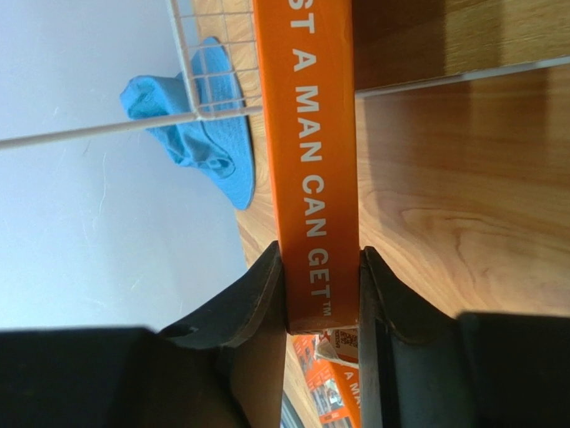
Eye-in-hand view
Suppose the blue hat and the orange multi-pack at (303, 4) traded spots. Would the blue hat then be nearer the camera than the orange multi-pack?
yes

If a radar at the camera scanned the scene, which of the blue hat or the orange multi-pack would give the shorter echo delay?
the orange multi-pack

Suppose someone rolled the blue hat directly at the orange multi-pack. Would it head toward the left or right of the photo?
right

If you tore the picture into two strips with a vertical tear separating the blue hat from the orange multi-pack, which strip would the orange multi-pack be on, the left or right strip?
right

